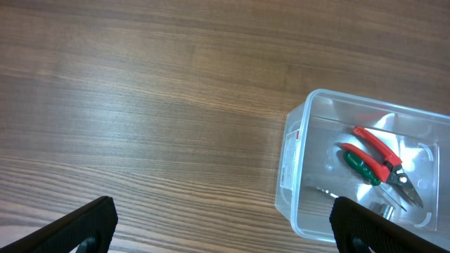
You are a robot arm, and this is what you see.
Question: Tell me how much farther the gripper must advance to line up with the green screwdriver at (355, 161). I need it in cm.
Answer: 23.9 centimeters

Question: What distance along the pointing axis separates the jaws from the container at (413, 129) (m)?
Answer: 0.278 meters

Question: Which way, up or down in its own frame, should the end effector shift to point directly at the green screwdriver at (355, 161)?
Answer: down

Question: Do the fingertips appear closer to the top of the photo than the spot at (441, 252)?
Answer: yes

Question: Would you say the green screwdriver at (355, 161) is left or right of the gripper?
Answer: right

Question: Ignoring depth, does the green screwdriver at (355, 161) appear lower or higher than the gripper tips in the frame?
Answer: higher

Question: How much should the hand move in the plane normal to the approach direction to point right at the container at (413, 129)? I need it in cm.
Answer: right 32.3 centimeters, down 10.3 centimeters

